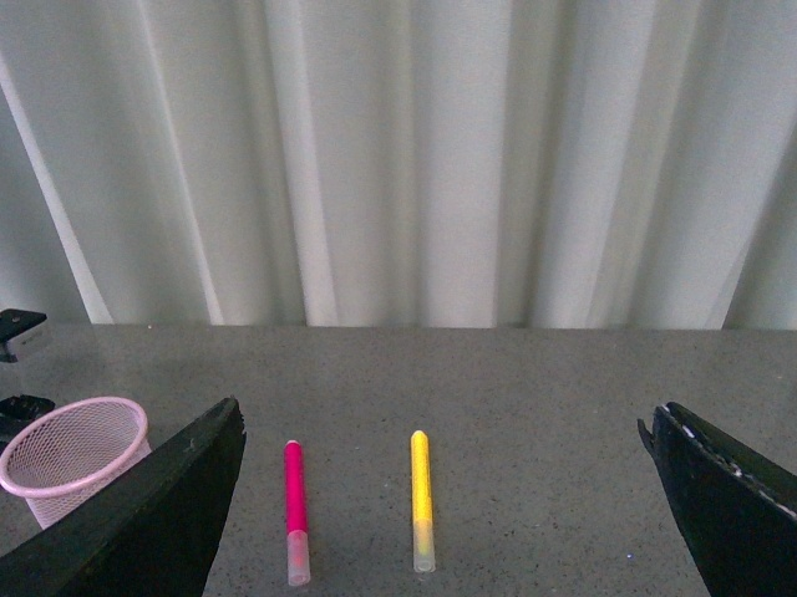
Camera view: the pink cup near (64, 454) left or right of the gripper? Left.
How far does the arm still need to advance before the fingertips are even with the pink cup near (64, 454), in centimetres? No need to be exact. About 18 cm.
